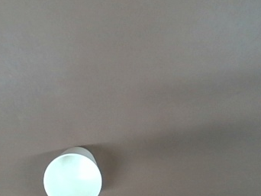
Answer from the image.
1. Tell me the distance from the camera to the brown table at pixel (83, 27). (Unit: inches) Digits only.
18
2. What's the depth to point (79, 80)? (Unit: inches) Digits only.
18
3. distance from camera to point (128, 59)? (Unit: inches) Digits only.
18
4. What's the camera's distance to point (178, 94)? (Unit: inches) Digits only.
18
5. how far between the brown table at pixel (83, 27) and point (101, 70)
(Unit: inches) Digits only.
3
